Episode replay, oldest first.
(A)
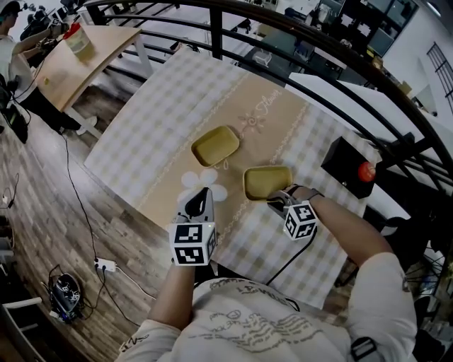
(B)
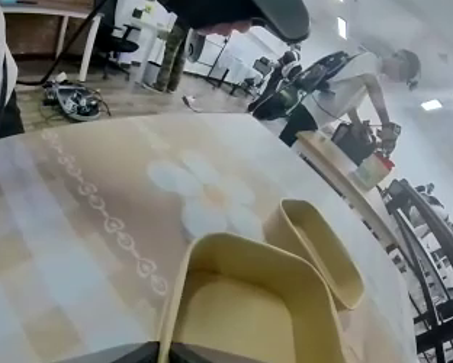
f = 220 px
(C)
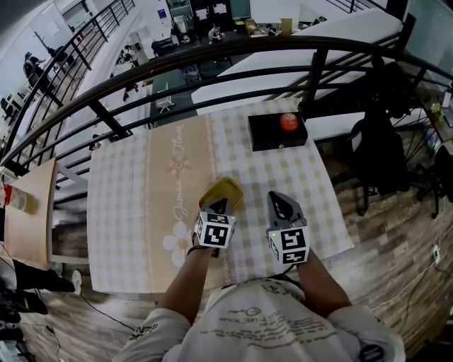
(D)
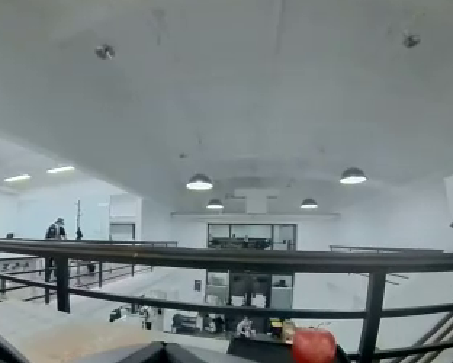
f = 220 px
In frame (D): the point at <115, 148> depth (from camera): 3.75 m
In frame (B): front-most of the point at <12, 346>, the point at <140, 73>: the point at <12, 346>
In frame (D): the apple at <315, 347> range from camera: 0.31 m
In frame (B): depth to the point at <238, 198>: 0.34 m
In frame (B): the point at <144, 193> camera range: 0.23 m
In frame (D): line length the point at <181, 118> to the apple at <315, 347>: 4.11 m
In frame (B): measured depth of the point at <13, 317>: 0.08 m
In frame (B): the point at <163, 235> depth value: 0.20 m
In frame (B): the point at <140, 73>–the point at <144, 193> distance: 2.96 m
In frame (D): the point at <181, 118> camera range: 4.04 m
